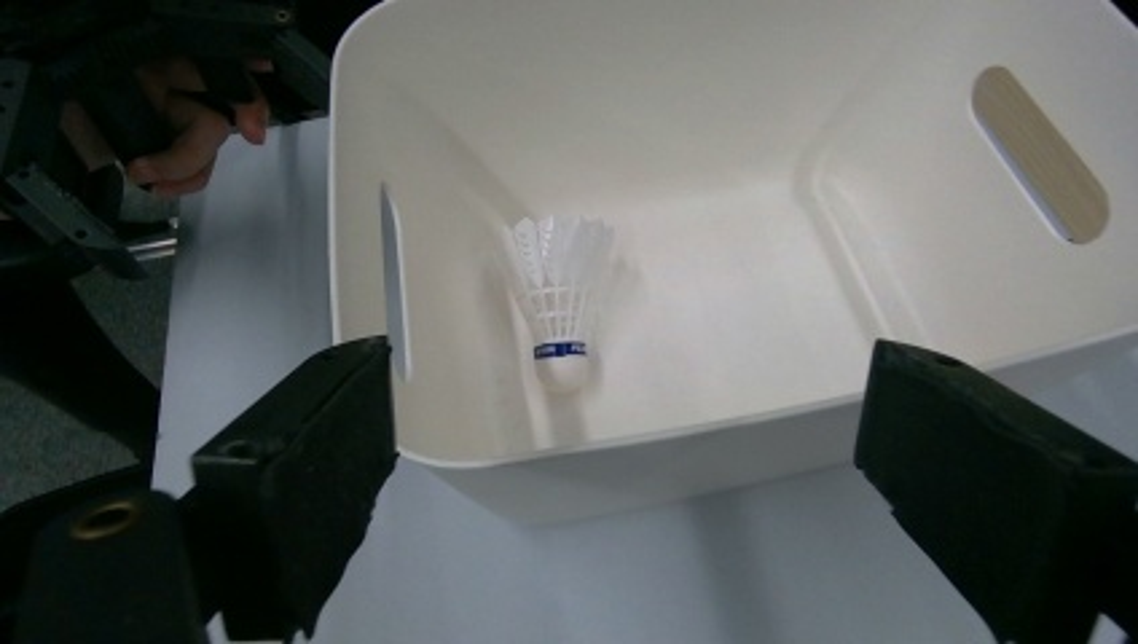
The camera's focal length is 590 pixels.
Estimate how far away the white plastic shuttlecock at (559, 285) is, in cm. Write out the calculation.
Actual size ≈ 8.2 cm
Edges: (559, 218), (559, 390)
Size in pixels = 390 - 218 = 172 px
Distance from the camera = focal length × actual size / size in pixels = 590 × 8.2 / 172 = 28.1 cm
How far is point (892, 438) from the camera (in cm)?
9.0
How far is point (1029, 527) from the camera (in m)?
0.067
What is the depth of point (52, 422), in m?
1.043
